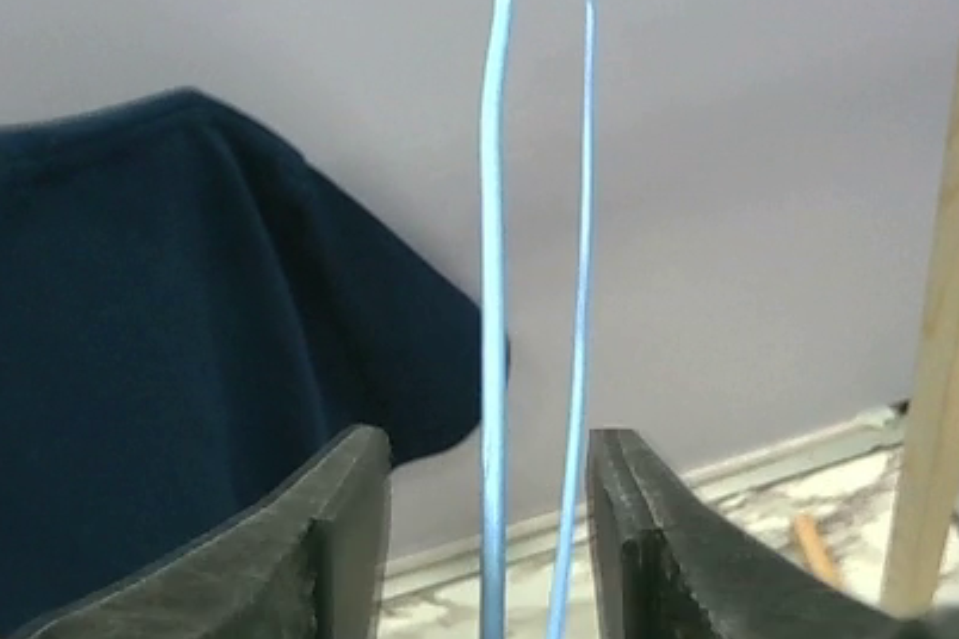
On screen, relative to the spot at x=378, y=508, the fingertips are higher.
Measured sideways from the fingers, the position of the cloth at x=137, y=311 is 14 centimeters left.
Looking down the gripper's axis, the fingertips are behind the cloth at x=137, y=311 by 15 centimeters.
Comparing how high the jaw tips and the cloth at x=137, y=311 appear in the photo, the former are lower.
